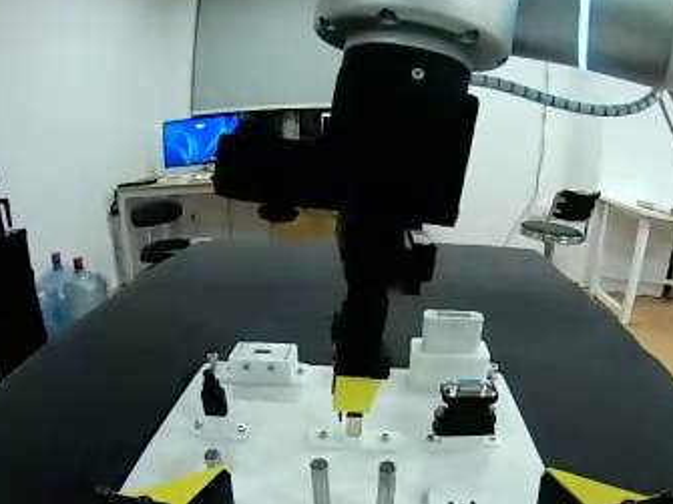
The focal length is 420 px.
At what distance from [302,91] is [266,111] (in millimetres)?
312

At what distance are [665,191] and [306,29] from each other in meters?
2.886

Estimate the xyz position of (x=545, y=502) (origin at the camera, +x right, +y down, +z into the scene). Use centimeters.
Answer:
(5.7, 6.8, 9.2)

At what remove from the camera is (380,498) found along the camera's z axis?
0.544 ft

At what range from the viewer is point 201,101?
3.235 m

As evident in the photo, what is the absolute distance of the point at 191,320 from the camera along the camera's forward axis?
0.455m

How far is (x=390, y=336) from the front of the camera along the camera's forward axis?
1.345 feet

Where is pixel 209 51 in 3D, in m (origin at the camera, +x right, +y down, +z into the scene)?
(-1.068, -1.689, 3.135)

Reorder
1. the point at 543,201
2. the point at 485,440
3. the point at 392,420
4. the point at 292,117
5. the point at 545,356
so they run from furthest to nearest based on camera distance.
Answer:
the point at 292,117
the point at 543,201
the point at 545,356
the point at 392,420
the point at 485,440

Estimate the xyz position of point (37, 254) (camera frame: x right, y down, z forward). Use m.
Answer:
(-1.617, -0.063, 1.872)

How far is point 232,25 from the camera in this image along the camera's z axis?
10.049ft

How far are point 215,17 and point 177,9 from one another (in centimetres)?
34.0

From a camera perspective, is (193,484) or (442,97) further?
(442,97)

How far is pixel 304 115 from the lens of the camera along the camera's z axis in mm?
3132

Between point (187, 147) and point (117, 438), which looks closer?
point (117, 438)

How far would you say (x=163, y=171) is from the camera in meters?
3.076

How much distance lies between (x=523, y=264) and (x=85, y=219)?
8.056 feet

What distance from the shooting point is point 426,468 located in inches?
8.61

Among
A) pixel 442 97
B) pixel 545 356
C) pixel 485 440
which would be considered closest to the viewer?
pixel 442 97

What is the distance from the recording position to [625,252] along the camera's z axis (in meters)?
2.564

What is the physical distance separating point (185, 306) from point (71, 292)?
1592mm

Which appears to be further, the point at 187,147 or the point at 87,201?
the point at 187,147

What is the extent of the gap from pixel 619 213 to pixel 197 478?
10.362ft
